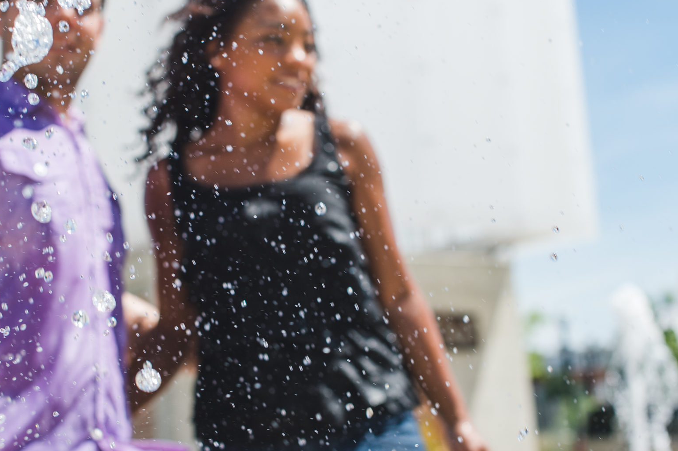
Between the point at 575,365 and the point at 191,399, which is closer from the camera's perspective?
the point at 191,399

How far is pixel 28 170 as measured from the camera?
1.37 metres

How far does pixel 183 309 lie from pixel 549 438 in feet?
40.7

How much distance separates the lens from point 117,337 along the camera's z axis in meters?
1.44

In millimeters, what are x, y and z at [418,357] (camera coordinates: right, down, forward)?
(132, 220, 1489)

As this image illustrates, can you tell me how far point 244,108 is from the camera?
5.03ft

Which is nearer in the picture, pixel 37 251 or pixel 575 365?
pixel 37 251

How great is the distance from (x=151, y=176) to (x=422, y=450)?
2.10 ft

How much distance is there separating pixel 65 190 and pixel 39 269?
13 centimetres

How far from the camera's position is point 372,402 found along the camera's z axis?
138 centimetres

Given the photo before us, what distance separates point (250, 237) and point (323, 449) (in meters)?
0.35

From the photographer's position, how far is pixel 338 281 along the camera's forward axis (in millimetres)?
1436

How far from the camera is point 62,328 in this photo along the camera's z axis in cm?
136

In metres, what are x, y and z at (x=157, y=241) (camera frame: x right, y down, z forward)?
(-0.31, 0.03, 1.48)

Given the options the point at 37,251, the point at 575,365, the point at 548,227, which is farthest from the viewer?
the point at 575,365

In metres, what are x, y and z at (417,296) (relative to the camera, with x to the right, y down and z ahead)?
(0.13, 0.12, 1.51)

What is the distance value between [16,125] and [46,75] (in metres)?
0.11

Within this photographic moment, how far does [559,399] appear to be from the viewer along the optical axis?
16331mm

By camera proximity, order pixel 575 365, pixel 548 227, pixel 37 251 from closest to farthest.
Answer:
pixel 37 251
pixel 548 227
pixel 575 365

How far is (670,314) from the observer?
5830 millimetres

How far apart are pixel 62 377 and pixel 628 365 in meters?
8.32

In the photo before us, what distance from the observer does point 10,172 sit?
4.44 ft

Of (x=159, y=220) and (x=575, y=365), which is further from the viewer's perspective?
(x=575, y=365)
